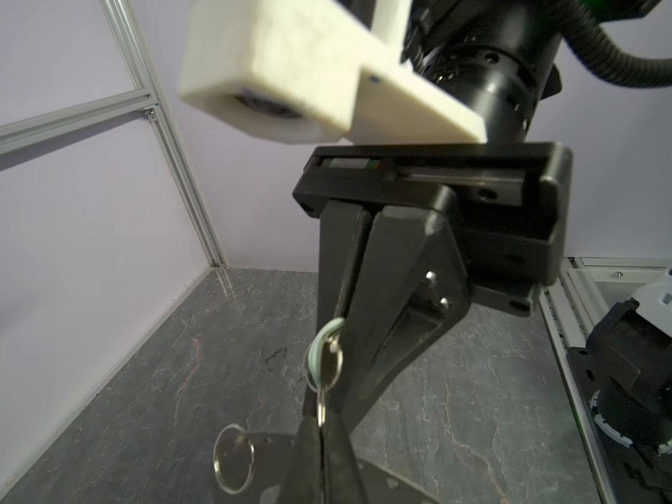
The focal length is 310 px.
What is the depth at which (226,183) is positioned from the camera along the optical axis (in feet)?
2.371

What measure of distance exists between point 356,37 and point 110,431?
1.974 ft

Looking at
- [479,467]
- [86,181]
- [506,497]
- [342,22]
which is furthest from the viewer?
[86,181]

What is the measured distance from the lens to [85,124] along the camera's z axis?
504mm

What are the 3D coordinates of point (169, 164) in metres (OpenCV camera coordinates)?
(-0.389, -0.189, 0.710)

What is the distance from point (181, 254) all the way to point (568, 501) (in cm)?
78.2

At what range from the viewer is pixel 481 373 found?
17.89 inches

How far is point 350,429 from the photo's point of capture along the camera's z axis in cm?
11.8

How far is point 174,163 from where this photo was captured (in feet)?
2.321

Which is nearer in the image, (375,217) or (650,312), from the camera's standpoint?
(375,217)

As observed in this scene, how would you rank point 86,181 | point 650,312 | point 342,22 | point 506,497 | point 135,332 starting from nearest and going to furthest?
point 342,22 → point 650,312 → point 506,497 → point 86,181 → point 135,332

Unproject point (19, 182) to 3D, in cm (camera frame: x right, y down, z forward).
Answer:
(-47.8, -9.8, 44.2)

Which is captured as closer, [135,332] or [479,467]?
[479,467]

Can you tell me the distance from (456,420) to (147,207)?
0.681 metres

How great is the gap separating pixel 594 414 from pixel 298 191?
17.44 inches

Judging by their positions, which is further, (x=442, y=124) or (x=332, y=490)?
(x=442, y=124)

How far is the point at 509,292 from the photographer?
12.7cm

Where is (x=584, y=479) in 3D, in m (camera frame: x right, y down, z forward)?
(0.257, 0.221, 0.340)

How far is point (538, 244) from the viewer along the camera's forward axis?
10.7cm

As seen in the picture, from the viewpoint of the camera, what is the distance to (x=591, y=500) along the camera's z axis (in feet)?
1.068

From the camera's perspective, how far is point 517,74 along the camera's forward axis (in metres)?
0.138

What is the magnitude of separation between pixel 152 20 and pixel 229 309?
544mm

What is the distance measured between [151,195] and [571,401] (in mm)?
799
